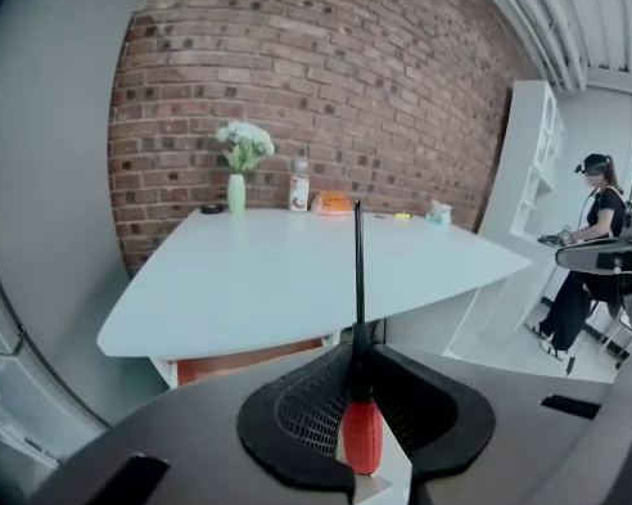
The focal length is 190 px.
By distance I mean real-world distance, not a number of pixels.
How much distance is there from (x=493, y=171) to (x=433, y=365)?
1764mm

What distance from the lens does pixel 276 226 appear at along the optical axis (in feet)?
1.852

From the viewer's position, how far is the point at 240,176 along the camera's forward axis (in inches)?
23.42

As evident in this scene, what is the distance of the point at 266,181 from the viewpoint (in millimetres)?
716

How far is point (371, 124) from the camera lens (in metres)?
0.709

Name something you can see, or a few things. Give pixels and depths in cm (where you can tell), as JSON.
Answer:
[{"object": "person", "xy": [606, 206]}, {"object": "white table", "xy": [288, 276], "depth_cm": 33.8}, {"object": "screwdriver", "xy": [361, 434]}]

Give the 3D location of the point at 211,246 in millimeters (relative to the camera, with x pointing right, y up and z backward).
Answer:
(-231, 13, -419)

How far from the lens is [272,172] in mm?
708

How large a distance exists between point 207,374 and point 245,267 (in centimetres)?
25.1

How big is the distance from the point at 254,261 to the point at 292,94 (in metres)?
0.617

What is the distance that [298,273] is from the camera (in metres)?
0.351

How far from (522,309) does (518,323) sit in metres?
0.126

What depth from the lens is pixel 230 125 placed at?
51.4cm

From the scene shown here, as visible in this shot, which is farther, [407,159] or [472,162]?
[472,162]

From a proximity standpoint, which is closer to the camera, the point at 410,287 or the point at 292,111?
the point at 410,287

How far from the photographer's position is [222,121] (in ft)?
1.898

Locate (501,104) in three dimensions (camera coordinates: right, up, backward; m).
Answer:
(1.270, 1.101, -0.778)

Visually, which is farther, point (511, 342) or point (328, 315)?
point (511, 342)
